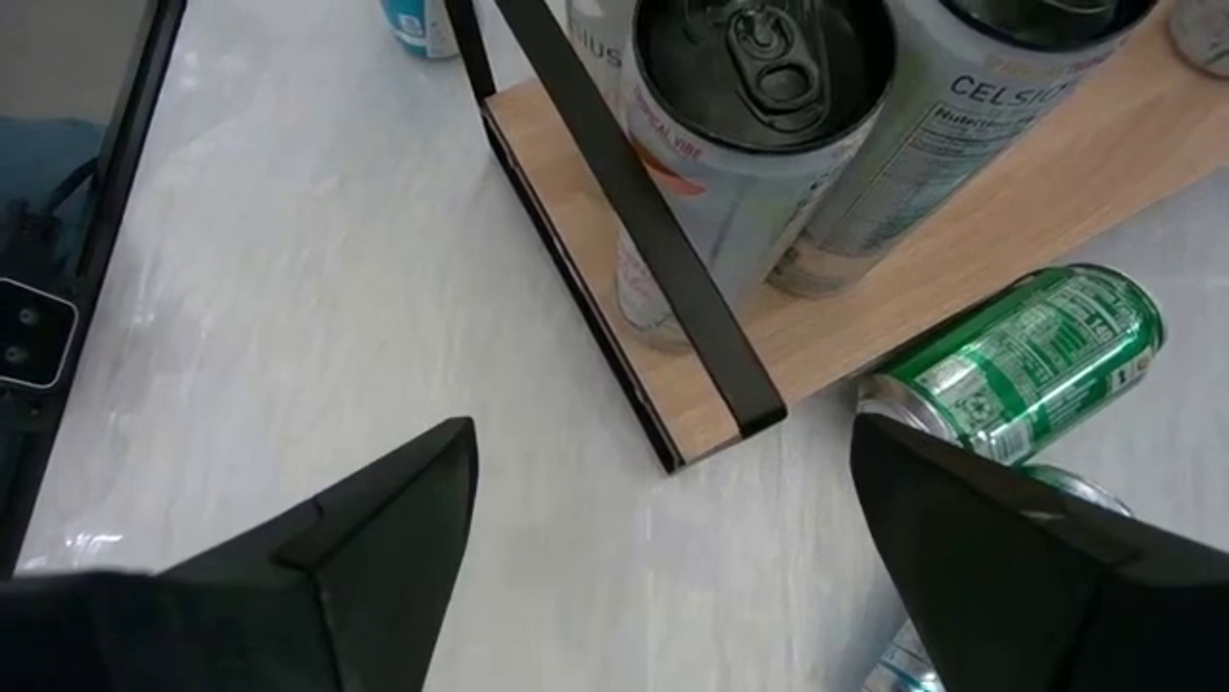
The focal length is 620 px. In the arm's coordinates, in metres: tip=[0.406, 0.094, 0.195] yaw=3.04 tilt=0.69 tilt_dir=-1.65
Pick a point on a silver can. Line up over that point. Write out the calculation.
Silver can: pixel (1187, 37)
Spot straight below the gripper: (637, 516)
Error right in the image ~ 0.269 m
Error up in the image ~ 0.220 m
Image right, in the arm's axes = (cos(yaw), sin(yaw)) = (cos(3.04), sin(3.04)) = (-0.995, 0.101)
Image up, in the arm's axes = (-sin(yaw), cos(yaw)) = (-0.101, -0.995)
Move = error right * image right + error up * image up = 0.269 * (-0.995, 0.101) + 0.220 * (-0.101, -0.995) = (-0.290, -0.192) m
New position = tip + move = (0.406, 0.094) + (-0.290, -0.192) = (0.116, -0.098) m
Length of the move = sqrt((-0.290)**2 + (-0.192)**2) = 0.348 m
Lined up before moving (within 0.02 m)? 0.348 >= 0.02, so no
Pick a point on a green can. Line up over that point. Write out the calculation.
Green can: pixel (1022, 368)
Spot straight below the gripper: (637, 516)
Error right in the image ~ 0.155 m
Error up in the image ~ 0.054 m
Image right, in the arm's axes = (cos(yaw), sin(yaw)) = (cos(3.04), sin(3.04)) = (-0.995, 0.101)
Image up, in the arm's axes = (-sin(yaw), cos(yaw)) = (-0.101, -0.995)
Move = error right * image right + error up * image up = 0.155 * (-0.995, 0.101) + 0.054 * (-0.101, -0.995) = (-0.160, -0.038) m
New position = tip + move = (0.406, 0.094) + (-0.160, -0.038) = (0.246, 0.056) m
Length of the move = sqrt((-0.160)**2 + (-0.038)**2) = 0.164 m
Lined up before moving (within 0.02 m)? 0.164 >= 0.02, so no
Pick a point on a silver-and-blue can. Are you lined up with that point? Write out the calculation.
Silver-and-blue can: pixel (436, 41)
Spot straight below the gripper: (637, 516)
Error right in the image ~ -0.107 m
Error up in the image ~ 0.246 m
Image right, in the arm's axes = (cos(yaw), sin(yaw)) = (cos(3.04), sin(3.04)) = (-0.995, 0.101)
Image up, in the arm's axes = (-sin(yaw), cos(yaw)) = (-0.101, -0.995)
Move = error right * image right + error up * image up = -0.107 * (-0.995, 0.101) + 0.246 * (-0.101, -0.995) = (0.082, -0.256) m
New position = tip + move = (0.406, 0.094) + (0.082, -0.256) = (0.488, -0.162) m
Length of the move = sqrt(0.082**2 + (-0.256)**2) = 0.269 m
Lined up (within 0.02 m)? 0.269 >= 0.02, so no
